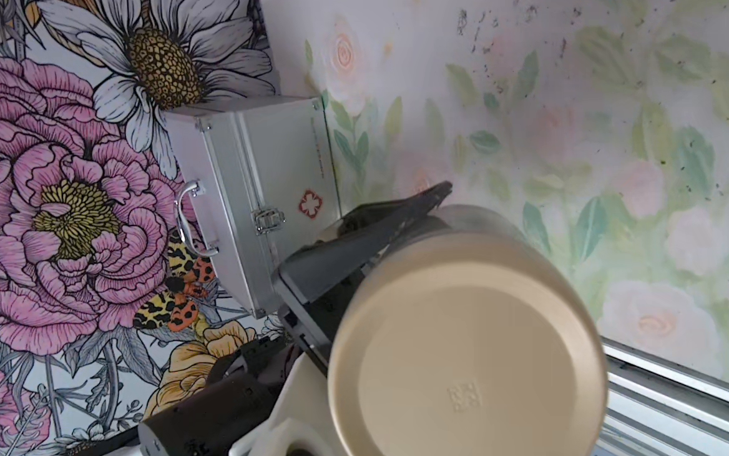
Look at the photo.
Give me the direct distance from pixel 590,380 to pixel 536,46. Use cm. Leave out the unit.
29.4
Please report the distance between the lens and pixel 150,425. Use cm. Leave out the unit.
22.7
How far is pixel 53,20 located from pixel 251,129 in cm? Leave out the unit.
25.6
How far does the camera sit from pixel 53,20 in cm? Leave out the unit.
58.8
